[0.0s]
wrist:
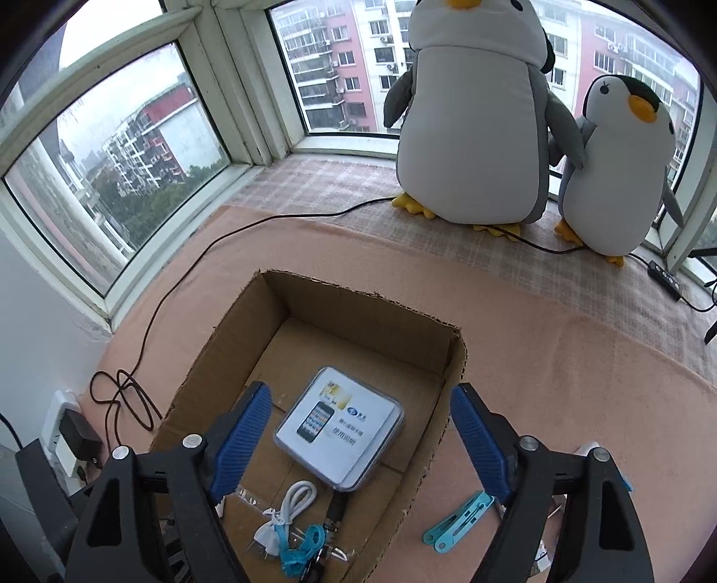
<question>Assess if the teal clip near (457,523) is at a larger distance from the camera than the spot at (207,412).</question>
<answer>Nope</answer>
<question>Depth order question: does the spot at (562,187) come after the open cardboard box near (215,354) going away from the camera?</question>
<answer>Yep</answer>
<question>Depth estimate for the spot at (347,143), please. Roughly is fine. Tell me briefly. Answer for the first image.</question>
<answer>Approximately 41 cm.</answer>
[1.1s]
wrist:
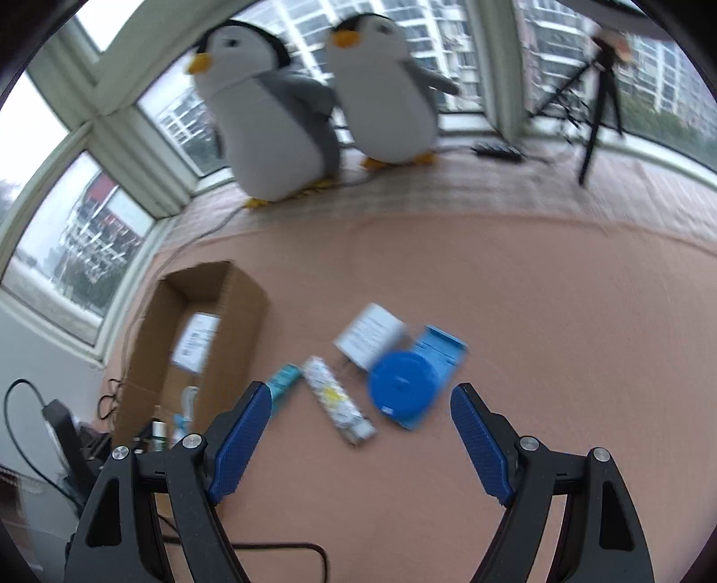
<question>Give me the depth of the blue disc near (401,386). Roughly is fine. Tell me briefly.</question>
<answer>19 cm.</answer>
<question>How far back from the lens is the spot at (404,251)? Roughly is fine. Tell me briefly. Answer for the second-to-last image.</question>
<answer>Somewhere near 28 cm.</answer>
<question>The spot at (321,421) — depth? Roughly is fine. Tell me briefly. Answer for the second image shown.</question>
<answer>22 cm.</answer>
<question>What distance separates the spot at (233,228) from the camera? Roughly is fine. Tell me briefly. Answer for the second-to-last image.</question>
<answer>Estimated at 37 cm.</answer>
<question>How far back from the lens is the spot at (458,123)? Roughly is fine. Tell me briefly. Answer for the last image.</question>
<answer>Somewhere near 32 cm.</answer>
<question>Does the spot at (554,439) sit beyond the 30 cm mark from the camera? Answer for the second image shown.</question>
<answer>Nope</answer>
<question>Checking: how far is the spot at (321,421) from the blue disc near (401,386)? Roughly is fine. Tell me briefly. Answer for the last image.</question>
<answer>About 8 cm apart.</answer>
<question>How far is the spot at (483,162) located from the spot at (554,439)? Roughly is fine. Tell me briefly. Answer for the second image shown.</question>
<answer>Close to 32 cm.</answer>
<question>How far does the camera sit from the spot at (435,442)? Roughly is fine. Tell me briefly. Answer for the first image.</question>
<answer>13 cm from the camera.</answer>
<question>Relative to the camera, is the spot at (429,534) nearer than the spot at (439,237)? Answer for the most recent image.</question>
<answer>Yep</answer>
